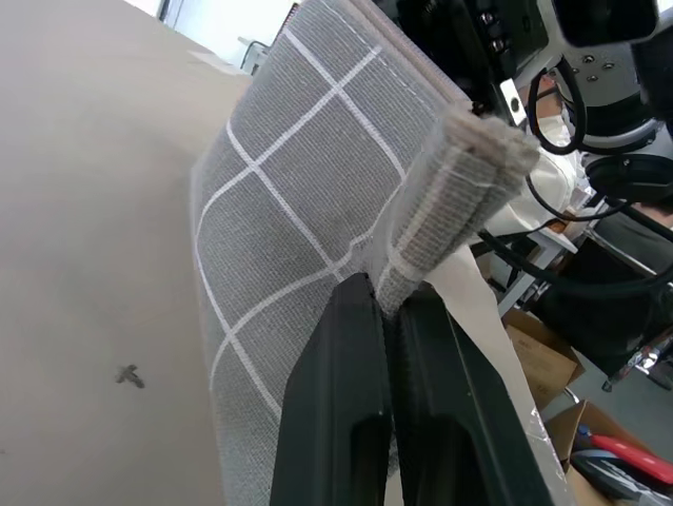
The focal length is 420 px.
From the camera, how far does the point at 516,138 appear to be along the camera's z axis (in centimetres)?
6.0

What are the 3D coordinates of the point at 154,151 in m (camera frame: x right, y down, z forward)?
(-0.117, -0.066, 0.268)

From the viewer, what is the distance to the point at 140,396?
4.91 inches

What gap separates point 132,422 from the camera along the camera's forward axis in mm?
119

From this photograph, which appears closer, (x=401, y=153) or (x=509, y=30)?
(x=401, y=153)

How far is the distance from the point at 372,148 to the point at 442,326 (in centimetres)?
6.7

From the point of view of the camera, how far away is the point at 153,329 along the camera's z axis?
0.14 meters

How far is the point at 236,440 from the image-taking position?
0.11 metres

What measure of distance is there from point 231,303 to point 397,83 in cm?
8.3

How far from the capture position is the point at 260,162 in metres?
0.14

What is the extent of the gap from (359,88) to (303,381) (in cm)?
9.2

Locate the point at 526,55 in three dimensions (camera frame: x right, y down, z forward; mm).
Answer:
(75, -78, 163)

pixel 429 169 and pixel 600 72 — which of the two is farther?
pixel 600 72

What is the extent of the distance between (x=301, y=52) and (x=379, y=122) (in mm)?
42

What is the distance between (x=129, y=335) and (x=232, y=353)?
0.04m

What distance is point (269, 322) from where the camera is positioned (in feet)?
0.39

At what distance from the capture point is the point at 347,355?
0.06 m

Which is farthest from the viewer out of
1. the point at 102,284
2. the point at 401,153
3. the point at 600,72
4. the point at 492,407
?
the point at 600,72

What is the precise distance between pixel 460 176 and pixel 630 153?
0.32 m

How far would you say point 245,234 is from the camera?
135 millimetres

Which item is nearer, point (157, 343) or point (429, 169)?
point (429, 169)

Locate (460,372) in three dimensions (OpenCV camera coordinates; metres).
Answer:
(0.019, 0.018, 0.064)

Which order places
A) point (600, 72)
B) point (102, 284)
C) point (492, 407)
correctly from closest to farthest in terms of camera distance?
1. point (492, 407)
2. point (102, 284)
3. point (600, 72)
